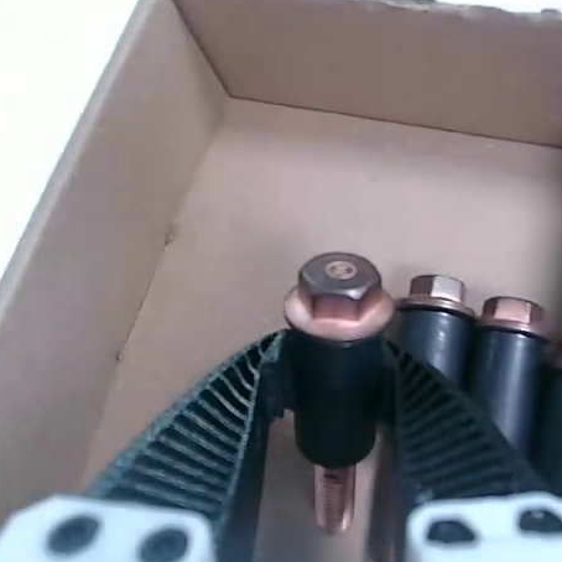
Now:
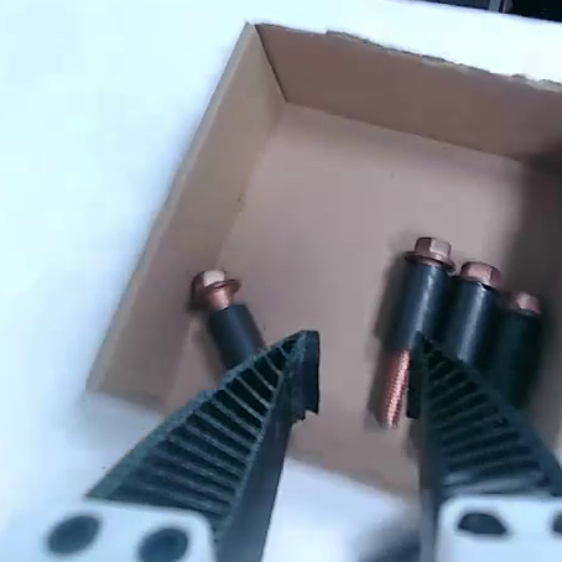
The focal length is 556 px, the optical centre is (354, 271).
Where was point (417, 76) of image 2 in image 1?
[398, 30]
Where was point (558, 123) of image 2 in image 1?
out of view
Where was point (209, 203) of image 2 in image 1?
[112, 238]
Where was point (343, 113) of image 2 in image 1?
[306, 105]
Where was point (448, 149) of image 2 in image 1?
[454, 141]
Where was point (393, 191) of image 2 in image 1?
[379, 205]
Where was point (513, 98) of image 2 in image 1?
[544, 47]
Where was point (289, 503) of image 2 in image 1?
out of view
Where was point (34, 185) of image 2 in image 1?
out of view
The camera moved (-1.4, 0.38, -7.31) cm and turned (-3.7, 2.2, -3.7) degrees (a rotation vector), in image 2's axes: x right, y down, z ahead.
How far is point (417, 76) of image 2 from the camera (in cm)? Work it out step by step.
Same point in image 1: (398, 30)
Lens distortion: small
With the camera's turn undone = (398, 30) rotated by (3.7, -2.2, 3.7) degrees = (395, -10)
Parallax in y = -10 − 76 = -86 px
Pixels from centre = -10 − 271 = -281 px
Depth = (focal length × move down − pixels from centre × move ahead) / parallax = (556 × 0.38 − (-281) × (-7.31)) / (-86) = (211.28 − 2054.11) / (-86) = -1842.83 / (-86) = 21.4 cm
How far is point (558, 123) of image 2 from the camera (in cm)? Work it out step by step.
Same point in image 1: out of view, so can't triangulate
Depth ≈ 21.2 cm
